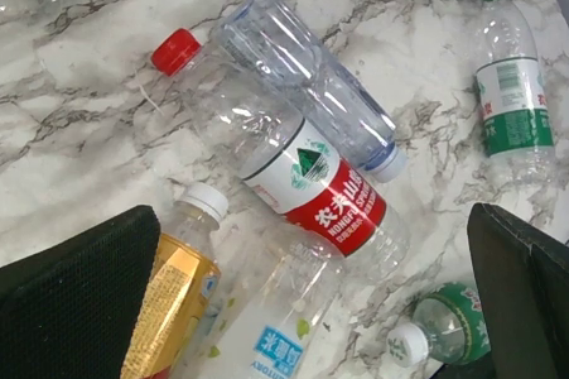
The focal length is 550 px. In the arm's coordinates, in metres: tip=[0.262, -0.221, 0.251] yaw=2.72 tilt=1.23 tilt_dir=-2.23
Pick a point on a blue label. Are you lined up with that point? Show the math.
Blue label: pixel (275, 345)
Where the gripper would land if it went straight down: (109, 266)
Gap right in the picture ≈ 0.087 m
Gap up in the picture ≈ -0.047 m
Picture right, in the arm's axes = (cos(yaw), sin(yaw)) = (cos(2.72), sin(2.72)) = (-0.912, 0.409)
Picture up, in the arm's axes = (-sin(yaw), cos(yaw)) = (-0.409, -0.912)
Move = gap right · picture right + gap up · picture up = 0.087 · (-0.912, 0.409) + (-0.047) · (-0.409, -0.912) = (-0.060, 0.078) m
Goal = tip + move = (0.262, -0.221) + (-0.060, 0.078) = (0.202, -0.143) m
Length of the move = √((-0.060)² + 0.078²) = 0.098 m
Lined up (within 0.02 m)? 0.098 ≥ 0.02, so no
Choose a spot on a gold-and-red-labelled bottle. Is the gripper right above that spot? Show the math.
Gold-and-red-labelled bottle: pixel (186, 273)
Where the gripper would land if it went straight down: (109, 266)
Gap right in the picture ≈ 0.028 m
Gap up in the picture ≈ -0.006 m
Picture right, in the arm's axes = (cos(yaw), sin(yaw)) = (cos(2.72), sin(2.72)) = (-0.912, 0.409)
Picture up, in the arm's axes = (-sin(yaw), cos(yaw)) = (-0.409, -0.912)
Move = gap right · picture right + gap up · picture up = 0.028 · (-0.912, 0.409) + (-0.006) · (-0.409, -0.912) = (-0.023, 0.017) m
Goal = tip + move = (0.262, -0.221) + (-0.023, 0.017) = (0.239, -0.204) m
Length of the move = √((-0.023)² + 0.017²) = 0.029 m
Lined up (within 0.02 m)? 0.029 ≥ 0.02, so no
